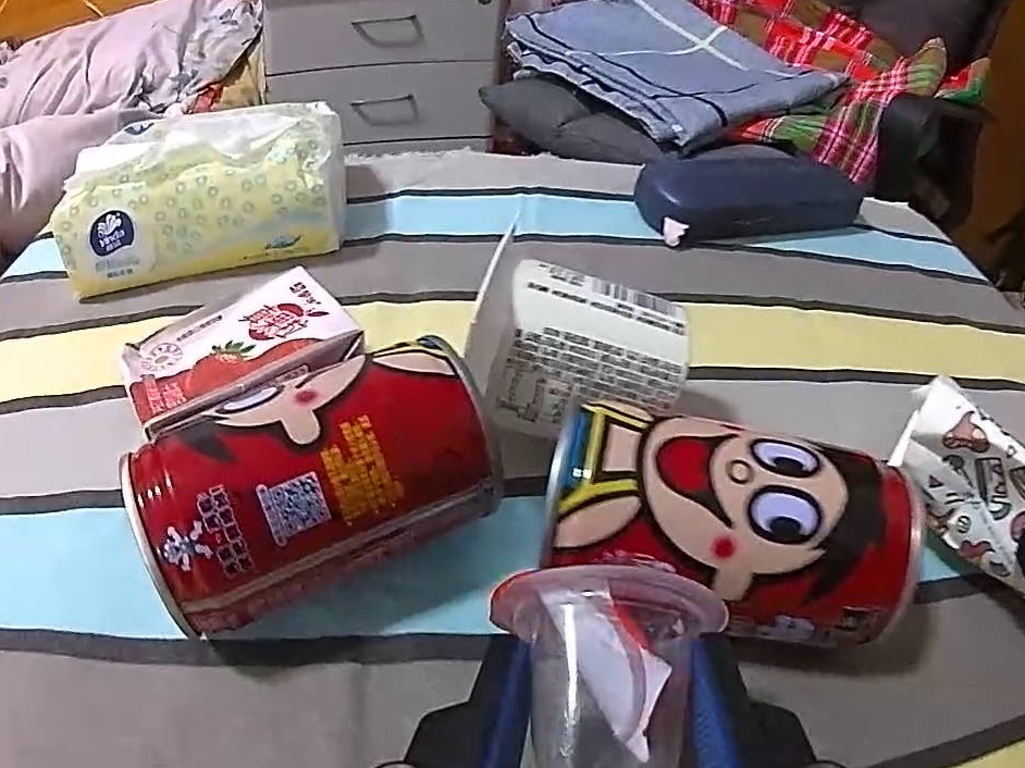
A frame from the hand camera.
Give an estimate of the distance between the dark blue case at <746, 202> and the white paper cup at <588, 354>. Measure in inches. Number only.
7.7
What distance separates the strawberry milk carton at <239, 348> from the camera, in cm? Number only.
16.7
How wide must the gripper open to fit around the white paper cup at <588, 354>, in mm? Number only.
57
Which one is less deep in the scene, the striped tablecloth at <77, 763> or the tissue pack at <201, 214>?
striped tablecloth
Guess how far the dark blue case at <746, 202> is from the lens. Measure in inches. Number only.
12.4
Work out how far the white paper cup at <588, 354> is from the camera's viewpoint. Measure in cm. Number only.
17.0
